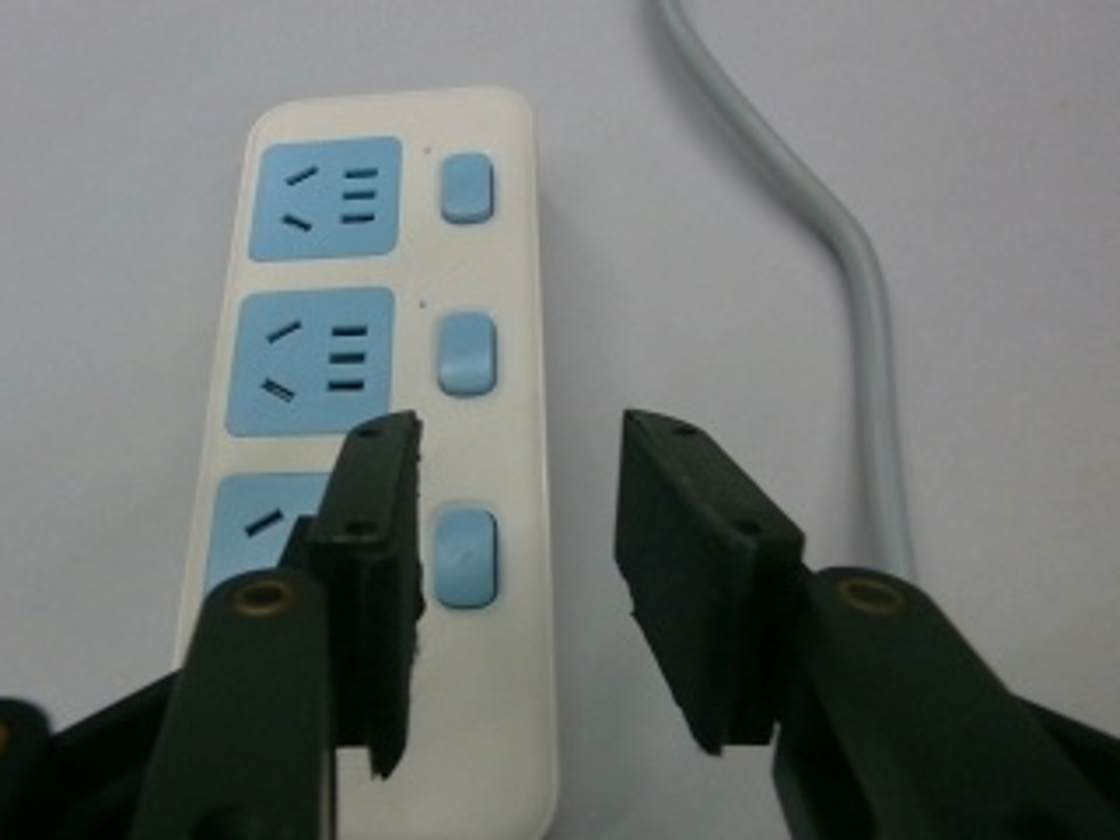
Side to side, the width of the blue switch is about 11 mm.
